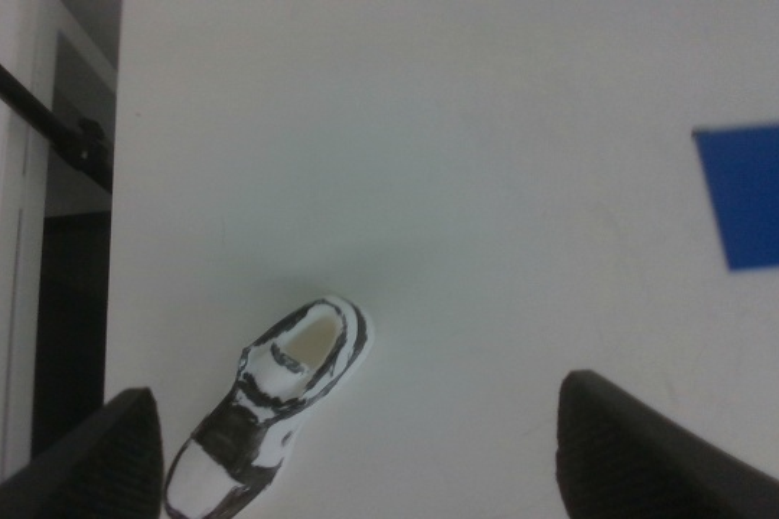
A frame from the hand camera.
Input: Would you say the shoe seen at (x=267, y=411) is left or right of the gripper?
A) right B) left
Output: B
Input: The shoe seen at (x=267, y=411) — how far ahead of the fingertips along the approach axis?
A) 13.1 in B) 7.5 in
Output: B
